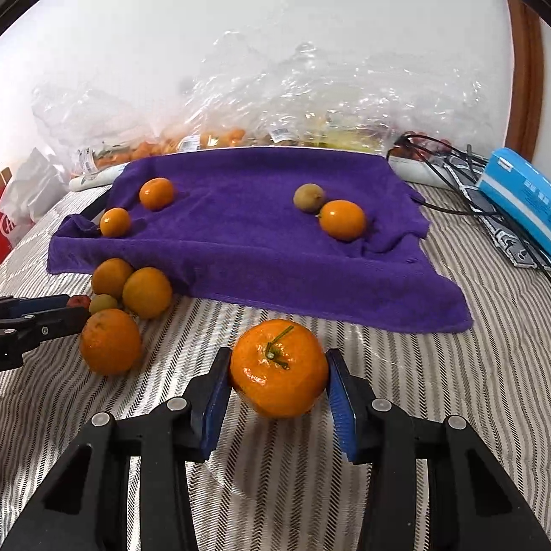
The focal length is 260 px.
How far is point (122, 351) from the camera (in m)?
0.13
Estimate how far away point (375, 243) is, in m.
0.19
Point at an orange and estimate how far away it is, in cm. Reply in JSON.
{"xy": [277, 364], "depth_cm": 9.9}
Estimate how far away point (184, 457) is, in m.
0.06
